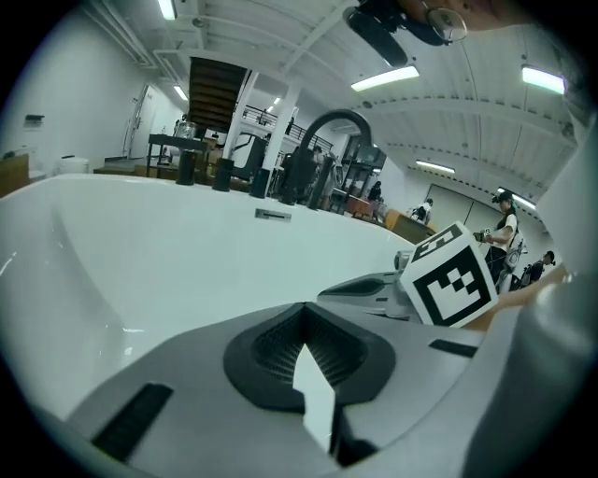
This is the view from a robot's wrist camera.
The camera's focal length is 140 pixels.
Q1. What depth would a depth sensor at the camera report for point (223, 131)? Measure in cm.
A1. 248.6 centimeters

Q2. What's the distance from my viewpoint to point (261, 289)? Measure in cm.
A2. 46.0 centimeters

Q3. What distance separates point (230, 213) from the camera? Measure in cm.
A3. 33.5 centimeters

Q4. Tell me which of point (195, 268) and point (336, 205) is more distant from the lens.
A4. Point (336, 205)

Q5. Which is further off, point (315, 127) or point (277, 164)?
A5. Point (277, 164)

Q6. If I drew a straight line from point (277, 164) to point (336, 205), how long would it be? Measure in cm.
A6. 189.0 centimeters

